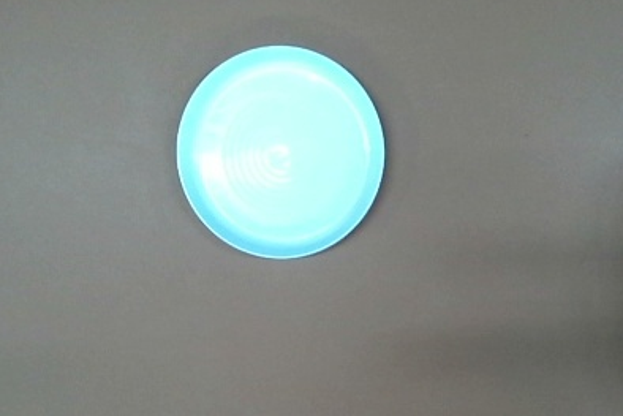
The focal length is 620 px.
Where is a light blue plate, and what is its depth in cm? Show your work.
Pixel: (282, 149)
Endpoints: (280, 46), (280, 258)
Span in the image = 258 − 46 = 212 px
True span ≈ 18.6 cm
Depth = focal length × true span ÷ span in the image = 620 × 18.6 ÷ 212 = 54.4 cm
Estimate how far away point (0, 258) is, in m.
0.582
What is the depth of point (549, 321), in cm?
57.9
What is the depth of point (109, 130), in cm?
56.1
